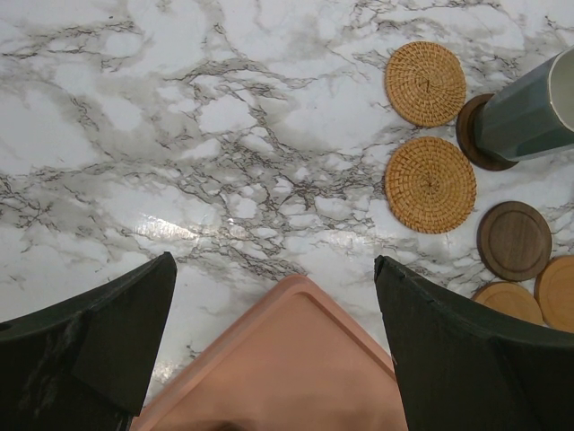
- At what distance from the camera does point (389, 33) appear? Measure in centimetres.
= 39.7
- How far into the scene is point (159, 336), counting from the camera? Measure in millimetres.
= 131
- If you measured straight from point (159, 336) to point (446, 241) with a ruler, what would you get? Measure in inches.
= 13.3
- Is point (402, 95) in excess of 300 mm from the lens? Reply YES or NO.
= YES
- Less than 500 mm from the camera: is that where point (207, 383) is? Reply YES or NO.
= YES
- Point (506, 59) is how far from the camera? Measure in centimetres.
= 41.6
